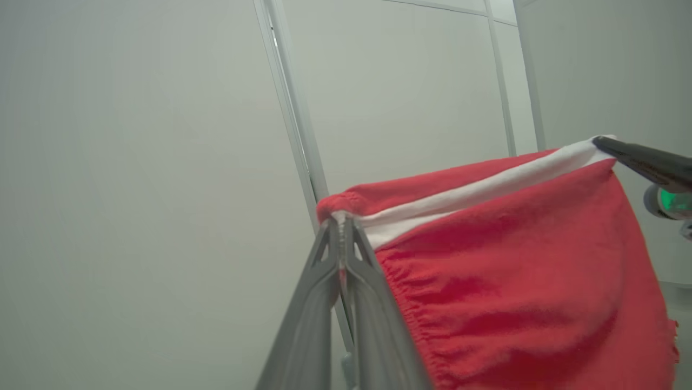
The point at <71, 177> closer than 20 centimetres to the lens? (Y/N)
N
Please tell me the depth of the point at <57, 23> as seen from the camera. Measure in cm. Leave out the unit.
44.5
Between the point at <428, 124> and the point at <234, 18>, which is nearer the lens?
point at <234, 18>
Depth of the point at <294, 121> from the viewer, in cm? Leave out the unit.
70.8
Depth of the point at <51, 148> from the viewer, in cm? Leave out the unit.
44.2
